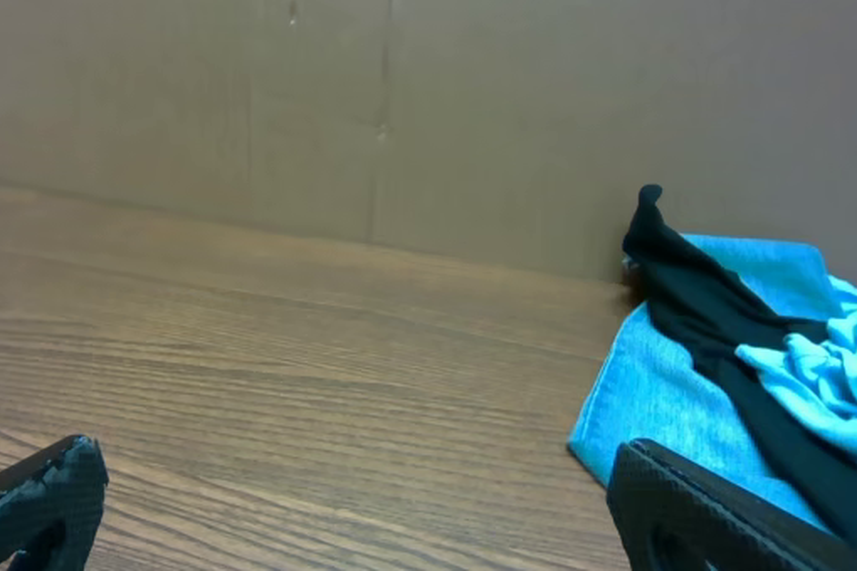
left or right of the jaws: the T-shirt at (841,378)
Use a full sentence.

In this image, the T-shirt at (841,378) sits on the gripper's right.

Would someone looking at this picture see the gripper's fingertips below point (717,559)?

No.

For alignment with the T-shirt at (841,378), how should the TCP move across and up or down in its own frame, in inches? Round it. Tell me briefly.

You'd move 13 in right and 6 in down.

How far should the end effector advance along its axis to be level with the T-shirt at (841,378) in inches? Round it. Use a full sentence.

To be level with the T-shirt at (841,378), the gripper must still advance 10 in.

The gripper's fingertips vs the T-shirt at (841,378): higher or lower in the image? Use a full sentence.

In the image, the gripper's fingertips appear lower than the T-shirt at (841,378).

